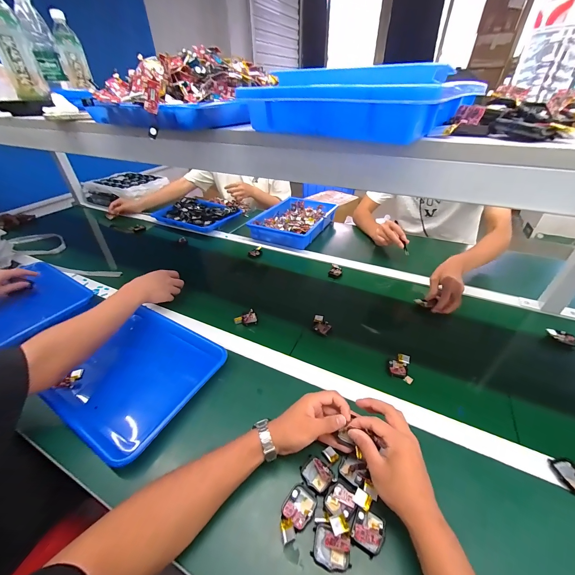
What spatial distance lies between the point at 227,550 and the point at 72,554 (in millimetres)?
165

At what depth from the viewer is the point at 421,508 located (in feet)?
0.989

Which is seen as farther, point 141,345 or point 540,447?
point 141,345

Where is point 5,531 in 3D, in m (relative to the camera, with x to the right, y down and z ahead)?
(-0.642, 0.555, 0.601)

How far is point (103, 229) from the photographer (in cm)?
143.7

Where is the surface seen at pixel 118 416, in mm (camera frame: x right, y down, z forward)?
(-315, 241, 492)

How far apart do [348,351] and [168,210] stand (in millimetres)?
959

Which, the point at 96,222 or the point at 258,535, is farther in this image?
the point at 96,222

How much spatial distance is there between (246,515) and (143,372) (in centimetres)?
35.5

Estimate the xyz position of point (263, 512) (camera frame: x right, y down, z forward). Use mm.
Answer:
(-33, 303, 355)

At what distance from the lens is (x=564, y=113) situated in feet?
0.816

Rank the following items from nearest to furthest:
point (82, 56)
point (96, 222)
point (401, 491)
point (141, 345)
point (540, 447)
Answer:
1. point (401, 491)
2. point (540, 447)
3. point (141, 345)
4. point (82, 56)
5. point (96, 222)

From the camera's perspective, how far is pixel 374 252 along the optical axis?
94.5 centimetres

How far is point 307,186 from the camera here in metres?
2.779

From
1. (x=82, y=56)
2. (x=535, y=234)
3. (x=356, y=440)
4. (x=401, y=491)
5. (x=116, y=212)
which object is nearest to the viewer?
(x=401, y=491)

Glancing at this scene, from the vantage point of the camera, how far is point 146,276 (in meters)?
0.622

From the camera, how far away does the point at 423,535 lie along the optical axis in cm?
28.8

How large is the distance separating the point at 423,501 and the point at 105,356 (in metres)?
0.605

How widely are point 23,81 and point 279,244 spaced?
70.8 cm

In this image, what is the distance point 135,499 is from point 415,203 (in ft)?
3.644

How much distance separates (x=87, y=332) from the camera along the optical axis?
1.552 ft

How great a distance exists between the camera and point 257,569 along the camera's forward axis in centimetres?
31.7

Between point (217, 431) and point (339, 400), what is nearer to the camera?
point (339, 400)
